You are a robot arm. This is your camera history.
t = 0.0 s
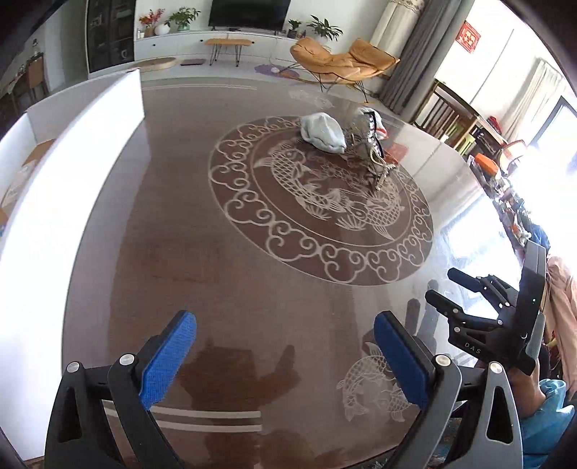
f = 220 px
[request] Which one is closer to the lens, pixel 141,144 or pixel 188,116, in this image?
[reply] pixel 141,144
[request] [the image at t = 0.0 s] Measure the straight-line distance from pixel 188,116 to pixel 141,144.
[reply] 9.4 centimetres
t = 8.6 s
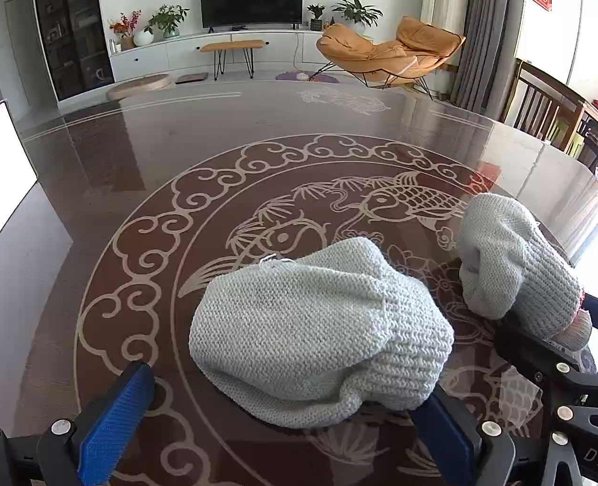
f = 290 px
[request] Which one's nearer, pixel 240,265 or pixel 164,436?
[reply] pixel 164,436
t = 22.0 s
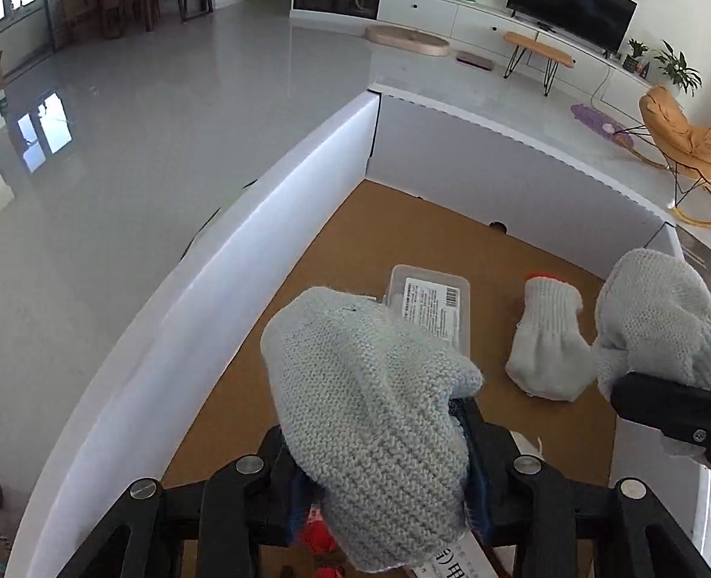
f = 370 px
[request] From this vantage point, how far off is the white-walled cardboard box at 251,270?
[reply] 20.2 centimetres
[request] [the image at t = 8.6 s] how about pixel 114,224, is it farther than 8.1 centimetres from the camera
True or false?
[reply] true
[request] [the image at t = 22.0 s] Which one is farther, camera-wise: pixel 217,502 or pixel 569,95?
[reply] pixel 569,95
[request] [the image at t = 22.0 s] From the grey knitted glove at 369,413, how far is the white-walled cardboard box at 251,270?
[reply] 14.1 centimetres
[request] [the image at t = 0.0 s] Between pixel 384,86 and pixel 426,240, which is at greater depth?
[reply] pixel 384,86
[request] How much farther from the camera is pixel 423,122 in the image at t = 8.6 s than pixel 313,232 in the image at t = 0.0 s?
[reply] 6.9 centimetres
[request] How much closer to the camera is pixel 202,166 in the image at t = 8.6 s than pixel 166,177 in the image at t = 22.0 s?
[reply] 92.3 centimetres
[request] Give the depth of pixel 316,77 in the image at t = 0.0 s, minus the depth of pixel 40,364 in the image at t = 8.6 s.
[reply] 123.5 centimetres
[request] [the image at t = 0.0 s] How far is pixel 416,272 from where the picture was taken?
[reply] 24.1 centimetres
